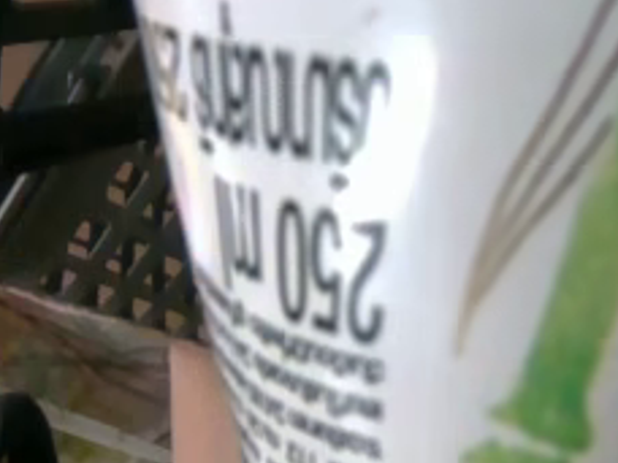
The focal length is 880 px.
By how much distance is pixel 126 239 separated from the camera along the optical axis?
1.638 feet

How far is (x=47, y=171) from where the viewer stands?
45.7 centimetres

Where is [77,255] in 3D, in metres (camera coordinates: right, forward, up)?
(-0.121, 0.498, -0.014)

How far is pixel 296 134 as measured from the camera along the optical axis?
0.05 meters

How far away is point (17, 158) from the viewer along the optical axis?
0.656 feet

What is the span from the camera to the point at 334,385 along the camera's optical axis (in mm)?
53

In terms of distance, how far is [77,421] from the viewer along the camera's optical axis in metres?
2.00

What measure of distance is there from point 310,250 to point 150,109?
0.545 ft

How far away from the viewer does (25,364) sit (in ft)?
6.97

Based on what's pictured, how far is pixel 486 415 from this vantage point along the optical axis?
0.05 meters

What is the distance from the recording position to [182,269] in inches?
20.51

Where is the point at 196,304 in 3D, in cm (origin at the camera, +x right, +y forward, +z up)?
(-6.4, 53.8, -4.4)

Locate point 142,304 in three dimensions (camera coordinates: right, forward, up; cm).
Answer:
(-9.3, 52.8, -4.3)

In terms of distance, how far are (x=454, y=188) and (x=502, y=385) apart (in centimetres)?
1.2
